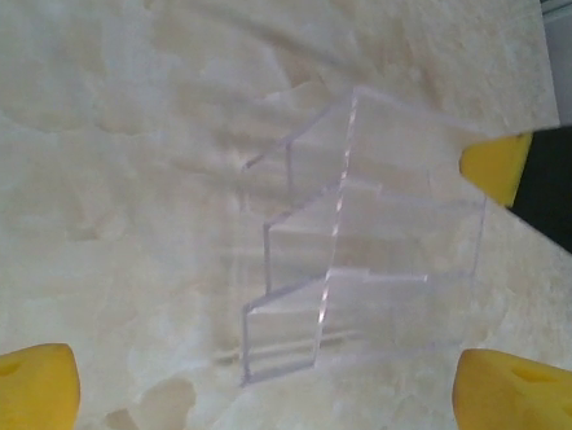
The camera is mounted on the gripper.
[request] Camera-to-point (216, 30) range? Measure in centimeters. Tell me briefly.
[reply] 25.0 cm, roughly.
[request] Please give distance of point (57, 293) from point (109, 425). Measure in centimeters. Tell me briefly.
[reply] ~5.2 cm
[request] In three-dimensional space, how far apart are point (462, 18) and point (27, 257)? Measure in centimeters. Tell me briefly.
[reply] Roughly 44.8 cm in a straight line.
[request] Of point (27, 257) and point (133, 277), which has the smaller depth? Tell me briefly.
[reply] Point (27, 257) is nearer.
[request] Compared with point (57, 293), is point (462, 18) farther from the camera?
[reply] yes
[request] How much distance separates the camera from point (109, 425)? Measure in centimeters. Tell me briefly.
[reply] It's about 18.7 cm away.
[request] Give me the depth of point (48, 324). Measure in centimeters. Tell me briefly.
[reply] It's 17.5 cm away.
[request] Checking: how far is point (133, 277) from point (216, 30)? Measure in centimeters. Tell me briefly.
[reply] That's roughly 13.0 cm.
